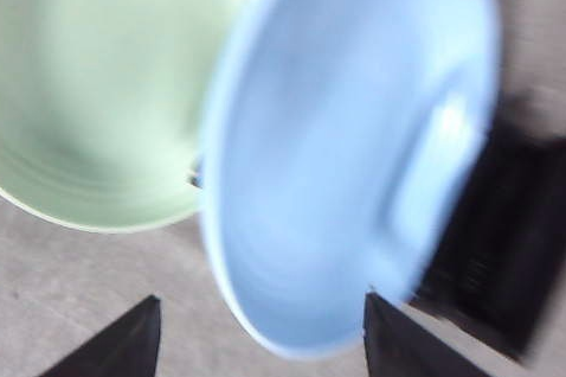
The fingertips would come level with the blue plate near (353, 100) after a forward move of 0.146m.
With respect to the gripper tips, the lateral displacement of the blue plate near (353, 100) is 0.044m to the right.
